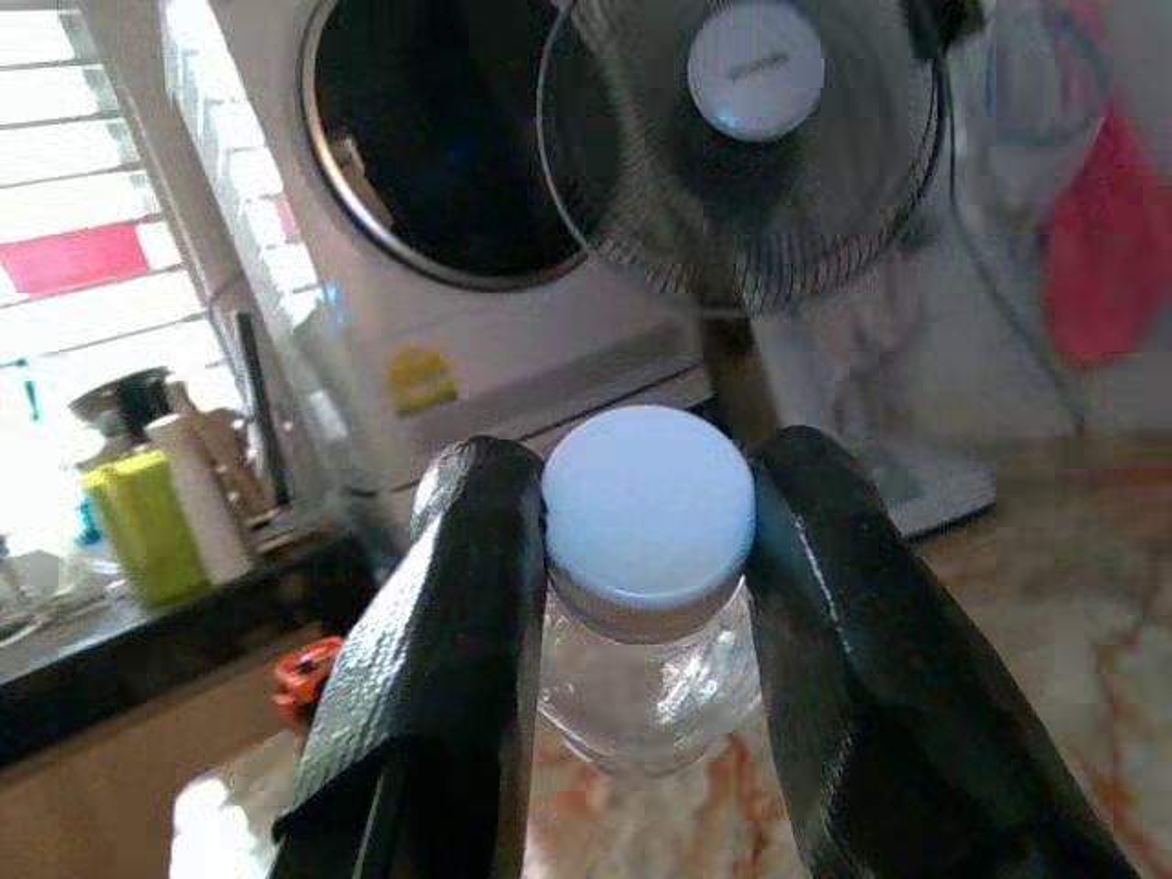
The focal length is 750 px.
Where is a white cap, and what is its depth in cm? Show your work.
Position in the image: (649, 489)
Opposite edges: (649, 407), (649, 641)
Size in the image = 641 − 407 = 234 px
True size ≈ 3.0 cm
Depth = focal length × true size / size in the image = 750 × 3.0 / 234 = 9.6 cm
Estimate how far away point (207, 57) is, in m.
0.905
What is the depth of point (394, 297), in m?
0.886
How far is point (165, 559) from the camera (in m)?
1.023
